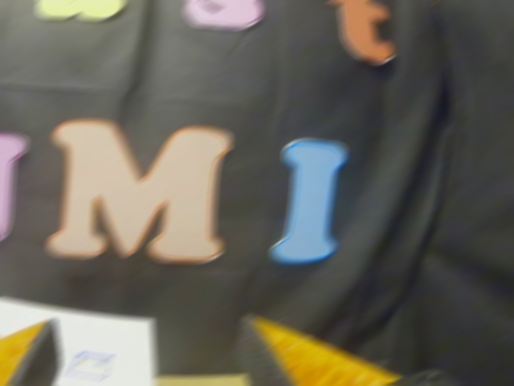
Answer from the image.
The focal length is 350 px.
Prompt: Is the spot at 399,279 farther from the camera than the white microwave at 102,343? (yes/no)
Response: yes

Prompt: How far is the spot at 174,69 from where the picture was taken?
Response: approx. 0.728 meters

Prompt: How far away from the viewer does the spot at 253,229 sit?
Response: approx. 0.783 meters

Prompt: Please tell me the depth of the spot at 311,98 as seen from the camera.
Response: approx. 0.828 meters

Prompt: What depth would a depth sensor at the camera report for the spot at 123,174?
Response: approx. 0.680 meters

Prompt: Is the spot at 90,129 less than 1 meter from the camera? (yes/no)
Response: yes

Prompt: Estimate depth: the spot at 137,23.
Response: approx. 0.684 meters

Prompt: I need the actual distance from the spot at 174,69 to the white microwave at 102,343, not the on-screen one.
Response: approx. 0.649 meters

